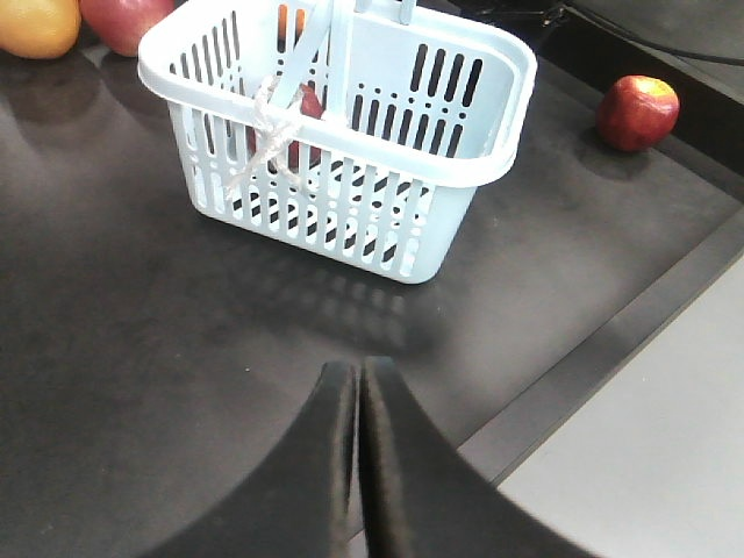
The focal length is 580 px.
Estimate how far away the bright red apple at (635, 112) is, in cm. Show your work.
Physical span ≈ 7.4 cm
Opposite edges: (604, 97), (670, 129)
Apparent span = √((670 − 604)² + (129 − 97)²) = 73 px
Depth = focal length × physical span ÷ apparent span = 580 × 7.4 ÷ 73 = 58.8 cm
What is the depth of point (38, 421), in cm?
36.3
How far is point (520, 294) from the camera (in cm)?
48.0
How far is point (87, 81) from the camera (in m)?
0.607
